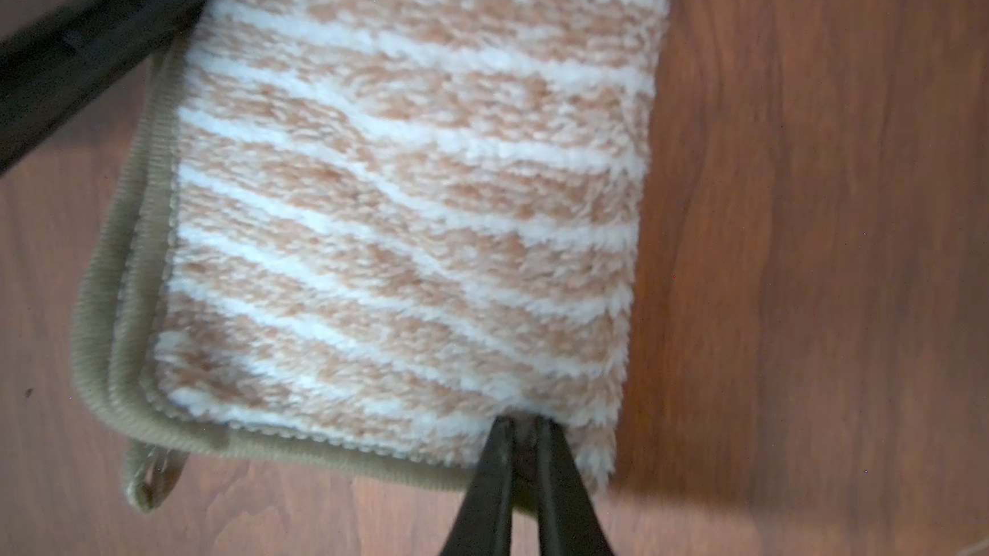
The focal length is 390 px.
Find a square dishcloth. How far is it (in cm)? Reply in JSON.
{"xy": [409, 170], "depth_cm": 8.4}
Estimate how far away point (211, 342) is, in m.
0.093
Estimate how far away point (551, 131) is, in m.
0.081
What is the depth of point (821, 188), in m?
0.083
